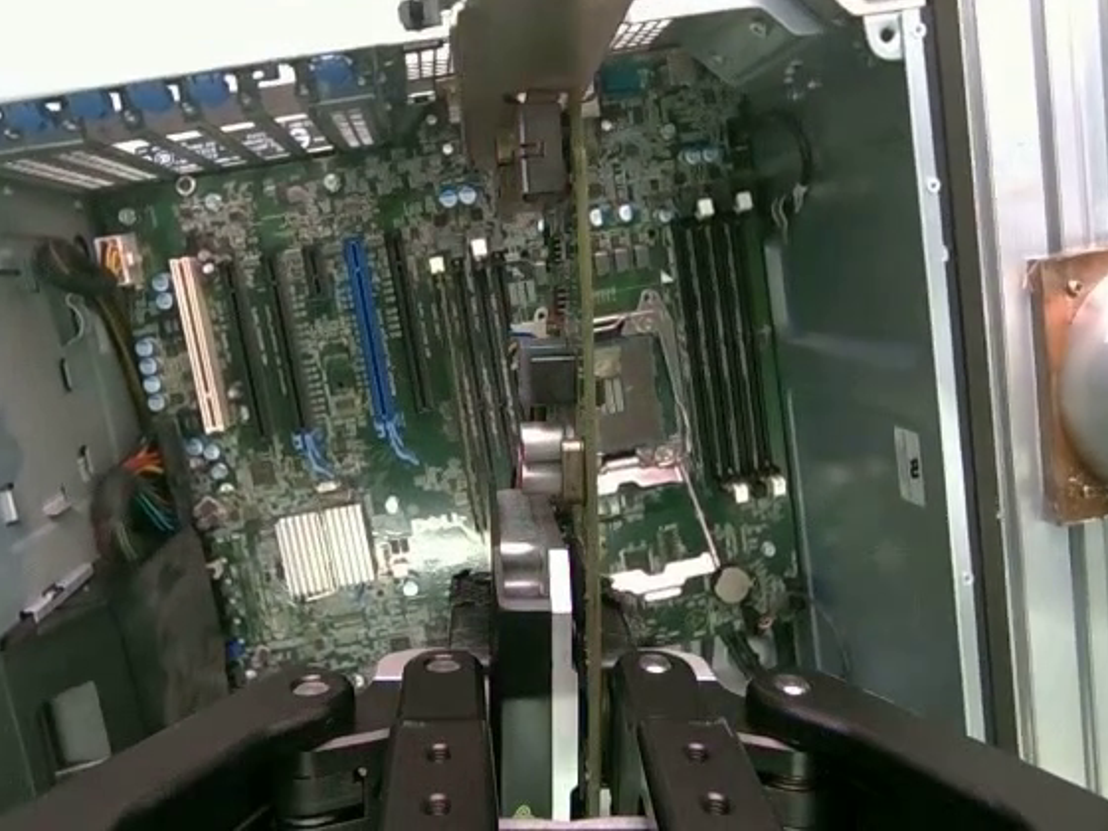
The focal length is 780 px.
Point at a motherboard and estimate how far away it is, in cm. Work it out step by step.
Pixel: (337, 307)
Endpoints: (187, 467), (768, 321)
Size in pixels = √((768 - 187)² + (467 - 321)²) = 599 px
True size ≈ 30.6 cm
Depth = focal length · true size / size in pixels = 780 · 30.6 / 599 = 39.8 cm
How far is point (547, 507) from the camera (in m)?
0.137
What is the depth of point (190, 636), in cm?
34.5
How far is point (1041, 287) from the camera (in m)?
0.436
